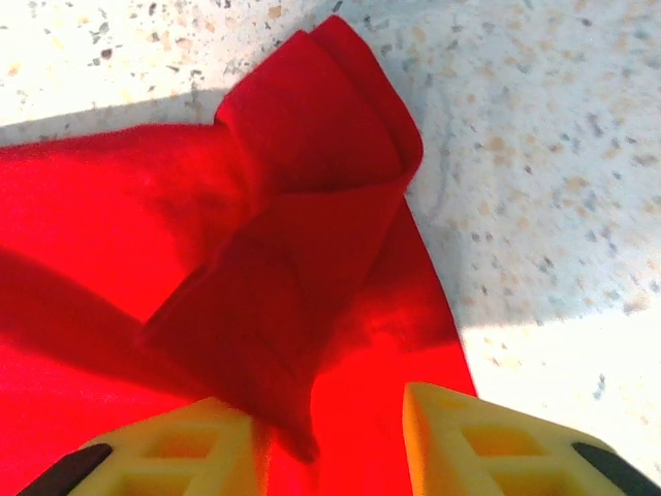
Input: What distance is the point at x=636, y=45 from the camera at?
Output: 3 inches.
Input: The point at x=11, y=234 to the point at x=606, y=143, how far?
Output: 6 inches.
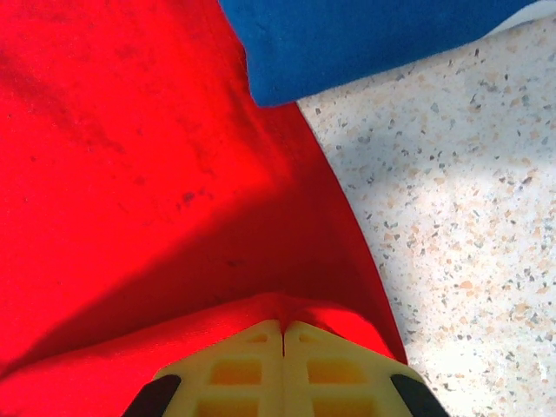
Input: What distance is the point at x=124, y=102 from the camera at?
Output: 6 inches.
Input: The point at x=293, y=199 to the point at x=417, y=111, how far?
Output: 2 inches.
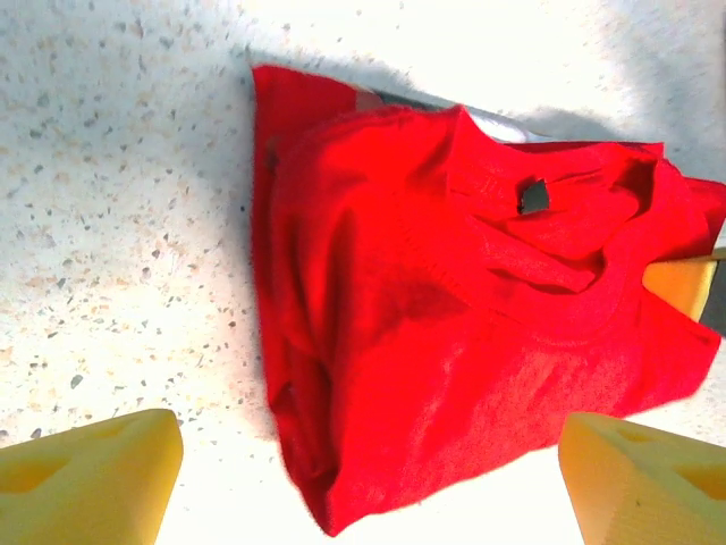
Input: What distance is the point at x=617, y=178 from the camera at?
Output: 10 inches.
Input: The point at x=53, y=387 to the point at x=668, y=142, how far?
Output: 17 inches.
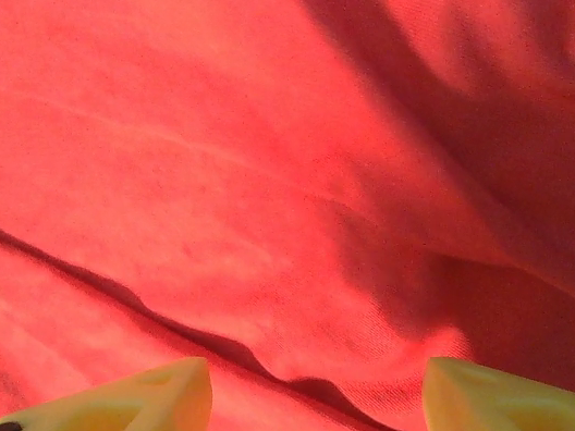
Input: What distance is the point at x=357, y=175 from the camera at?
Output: 4 inches.
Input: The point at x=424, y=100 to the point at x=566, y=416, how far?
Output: 3 inches.
